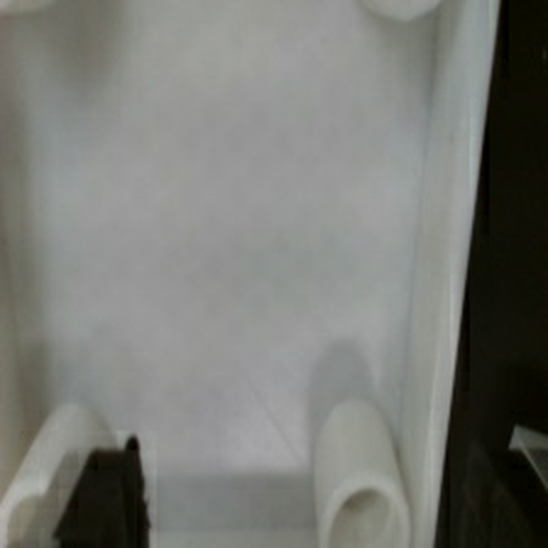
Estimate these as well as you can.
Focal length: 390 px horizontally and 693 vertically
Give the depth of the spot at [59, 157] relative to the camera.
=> 0.142 metres
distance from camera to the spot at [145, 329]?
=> 0.155 metres
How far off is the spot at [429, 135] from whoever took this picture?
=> 0.143 metres
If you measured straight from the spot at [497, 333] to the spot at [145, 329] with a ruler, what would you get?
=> 0.144 metres
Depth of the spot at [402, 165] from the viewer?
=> 0.145 metres
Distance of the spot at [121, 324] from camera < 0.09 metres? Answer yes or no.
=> No
